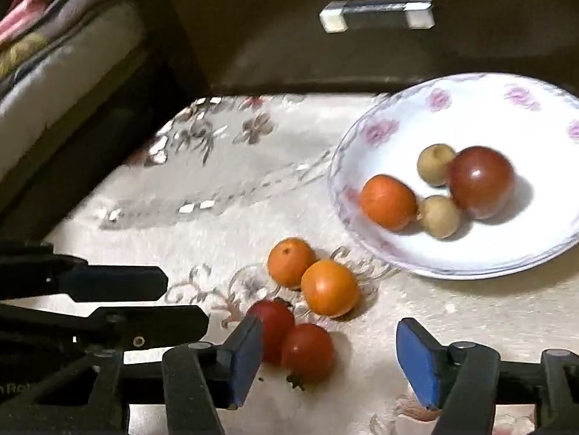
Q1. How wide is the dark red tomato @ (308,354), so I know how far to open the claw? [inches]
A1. 1.1

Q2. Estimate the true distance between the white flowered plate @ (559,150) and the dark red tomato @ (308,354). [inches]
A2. 8.2

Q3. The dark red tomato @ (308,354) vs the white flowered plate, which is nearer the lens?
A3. dark red tomato

